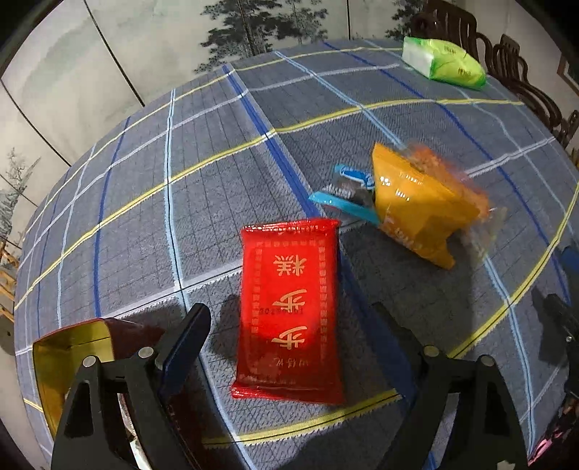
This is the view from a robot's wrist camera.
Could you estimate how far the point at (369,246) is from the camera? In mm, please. 133 millimeters.
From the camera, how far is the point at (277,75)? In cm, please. 24.9 centimeters.
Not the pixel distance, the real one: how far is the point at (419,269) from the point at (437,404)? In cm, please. 9.4 centimeters.
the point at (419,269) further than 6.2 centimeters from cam Yes.
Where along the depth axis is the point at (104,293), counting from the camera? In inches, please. 5.9 inches.
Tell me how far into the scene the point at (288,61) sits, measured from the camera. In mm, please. 271 millimeters.
